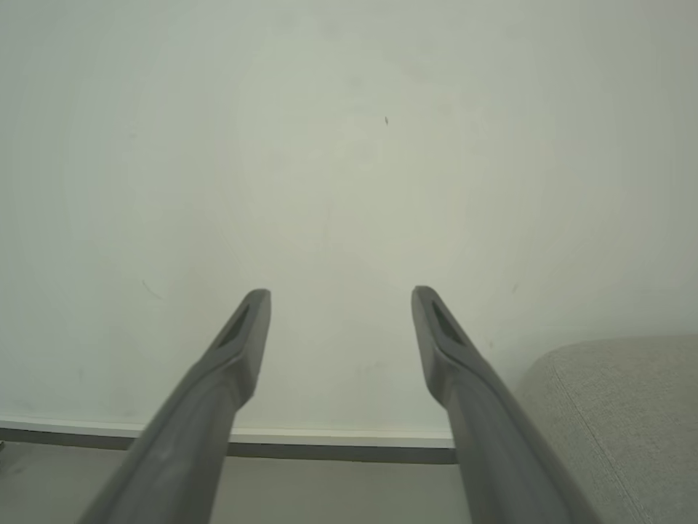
1. Find a grey seat and give the pixel. Don't guess: give 'n/a' if it isn't shown.
x=616, y=407
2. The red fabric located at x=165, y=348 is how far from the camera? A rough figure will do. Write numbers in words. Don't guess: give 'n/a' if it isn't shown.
n/a
3. Looking at this photo, is the spot at pixel x=1, y=108 farther from the camera than the spot at pixel x=414, y=33? Answer yes or no.
yes
